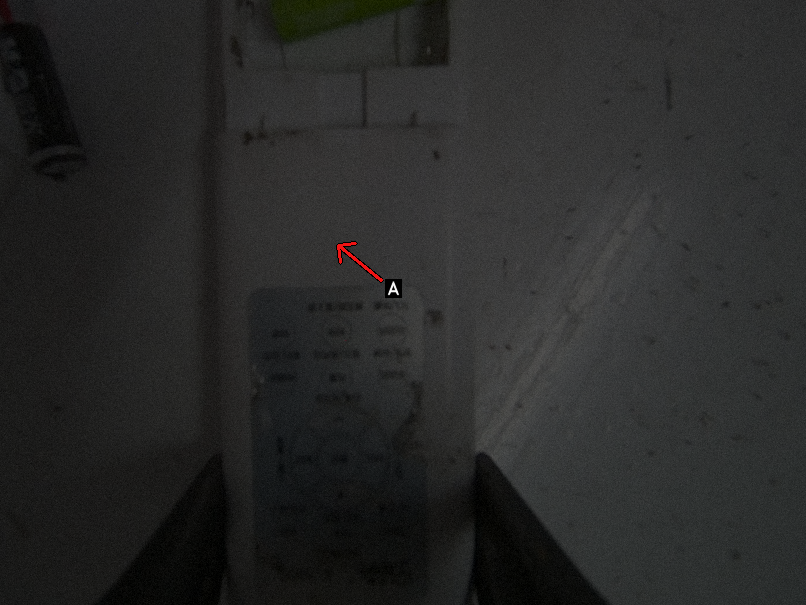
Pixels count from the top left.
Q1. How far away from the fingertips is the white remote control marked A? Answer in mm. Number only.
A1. 53

